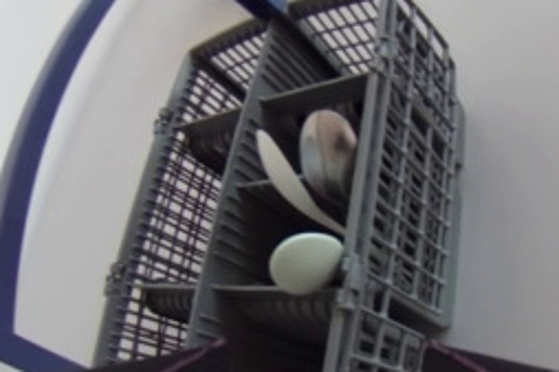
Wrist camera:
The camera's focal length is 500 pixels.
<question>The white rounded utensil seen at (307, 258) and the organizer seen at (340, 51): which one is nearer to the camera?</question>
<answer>The white rounded utensil</answer>
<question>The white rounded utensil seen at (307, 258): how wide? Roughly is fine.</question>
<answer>24 millimetres</answer>
